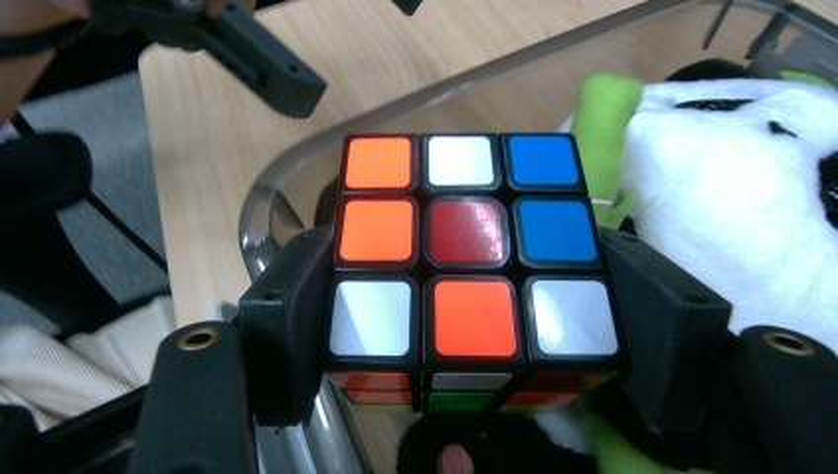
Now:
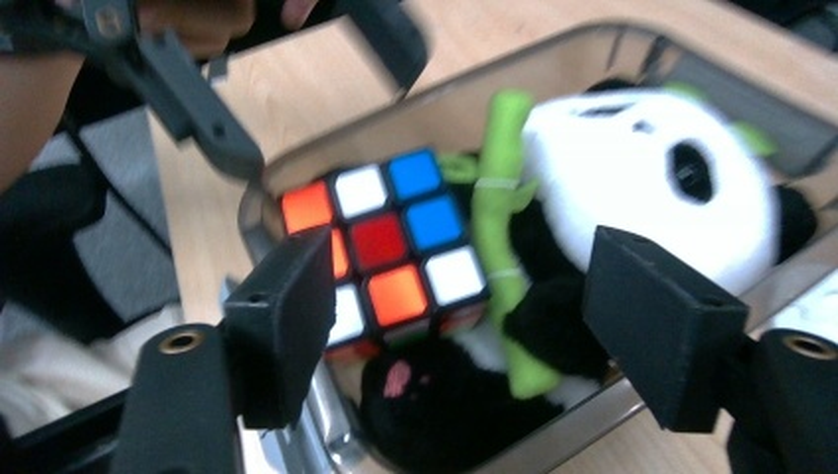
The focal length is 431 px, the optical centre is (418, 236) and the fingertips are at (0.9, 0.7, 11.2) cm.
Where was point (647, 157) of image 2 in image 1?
[788, 172]
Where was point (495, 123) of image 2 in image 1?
[590, 117]
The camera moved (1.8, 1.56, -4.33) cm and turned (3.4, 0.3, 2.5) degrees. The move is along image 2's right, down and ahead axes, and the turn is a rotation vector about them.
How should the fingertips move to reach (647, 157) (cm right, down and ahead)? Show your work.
In image 1: (788, 172)
Lens distortion: small
With the camera's turn undone = (788, 172) rotated by (-3.4, -0.3, -2.5) degrees = (779, 182)
Disparity in x = 779 - 647 = 132 px
Pixels from centre = 779 - 418 = 361 px
Depth = (focal length * move right - pixels from centre * move ahead) / disparity = (431 * 1.8 - 361 * (-4.33)) / 132 = (775.8 - (-1563.13)) / 132 = 2338.93 / 132 = 17.7 cm
Right of the camera = (x - centre x) * depth / focal length = (647 - 418) * 17.7 / 431 = 9.4 cm
Down from the camera = (y - centre y) * depth / focal length = (157 - 236) * 17.7 / 431 = -3.2 cm
From the fingertips = (right, down, depth) - fingertips = (9.4, -3.2, 17.7) - (0.9, 0.7, 11.2) = (8.5, -3.9, 6.5) cm
Would closing now pinch that exact spot? no
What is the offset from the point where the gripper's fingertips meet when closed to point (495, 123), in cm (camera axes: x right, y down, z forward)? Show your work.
In image 1: (590, 117)
Lens distortion: small
With the camera's turn undone = (590, 117) rotated by (-3.4, -0.3, -2.5) degrees = (580, 137)
Disparity in x = 580 - 495 = 85 px
Pixels from centre = 580 - 418 = 162 px
Depth = (focal length * move right - pixels from centre * move ahead) / disparity = (431 * 1.8 - 162 * (-4.33)) / 85 = (775.8 - (-701.46)) / 85 = 1477.26 / 85 = 17.4 cm
Right of the camera = (x - centre x) * depth / focal length = (495 - 418) * 17.4 / 431 = 3.1 cm
Down from the camera = (y - centre y) * depth / focal length = (123 - 236) * 17.4 / 431 = -4.6 cm
From the fingertips = (right, down, depth) - fingertips = (3.1, -4.6, 17.4) - (0.9, 0.7, 11.2) = (2.2, -5.3, 6.2) cm
Would closing now pinch that exact spot? no
